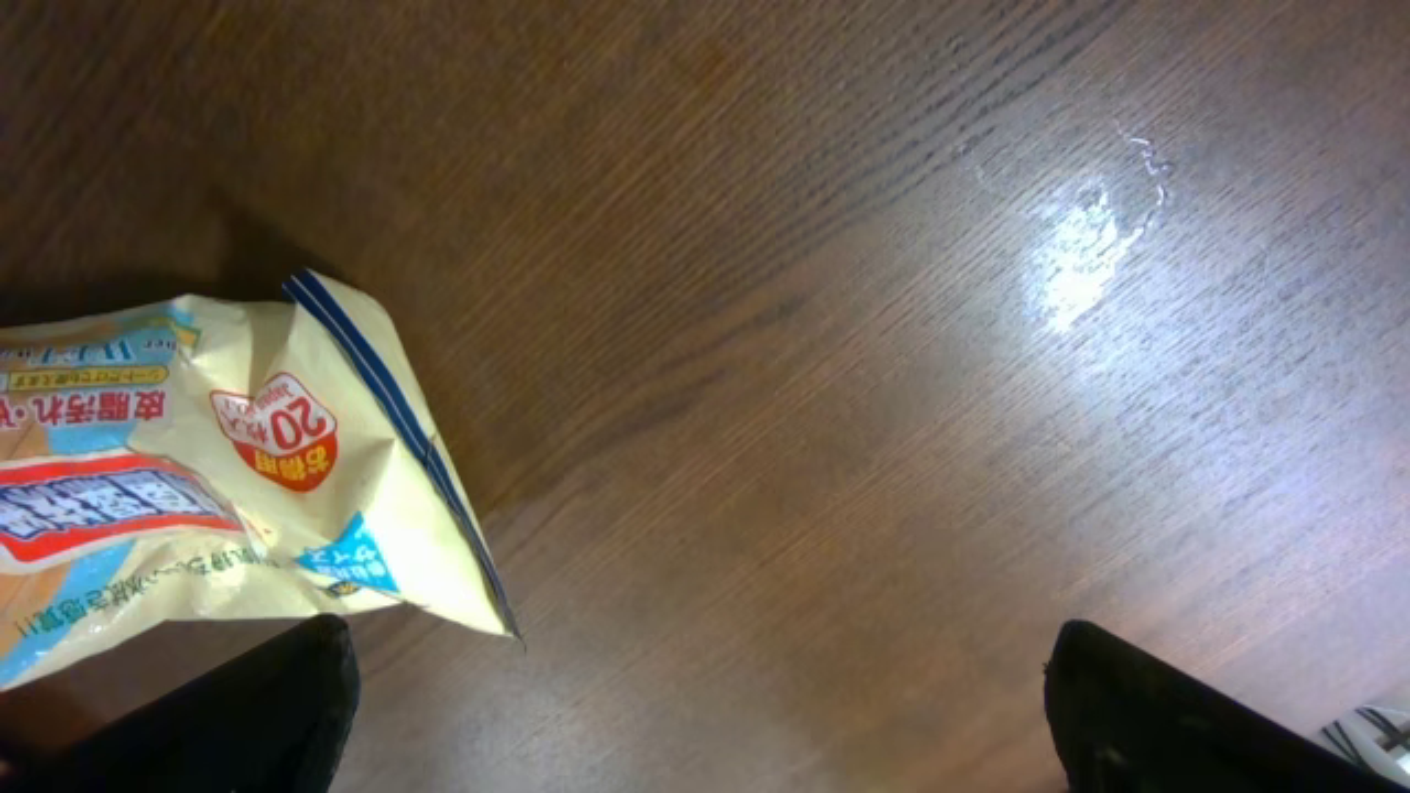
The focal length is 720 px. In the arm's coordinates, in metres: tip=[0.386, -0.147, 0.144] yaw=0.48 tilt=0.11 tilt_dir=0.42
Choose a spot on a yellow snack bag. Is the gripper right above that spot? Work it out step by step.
Yellow snack bag: pixel (232, 483)
Where the gripper would land: (652, 306)
Offset right in the picture ≈ -0.115 m
Offset up in the picture ≈ -0.031 m
Picture right, in the arm's axes = (cos(yaw), sin(yaw)) = (cos(0.48), sin(0.48)) = (0.887, 0.462)
Picture up, in the arm's axes = (-sin(yaw), cos(yaw)) = (-0.462, 0.887)
Move = offset right × picture right + offset up × picture up = -0.115 × (0.887, 0.462) + (-0.031) × (-0.462, 0.887) = (-0.088, -0.081) m
Goal = tip + move = (0.386, -0.147) + (-0.088, -0.081) = (0.298, -0.228) m
Length of the move = √((-0.088)² + (-0.081)²) = 0.120 m
Lined up (within 0.02 m)? 0.120 ≥ 0.02, so no
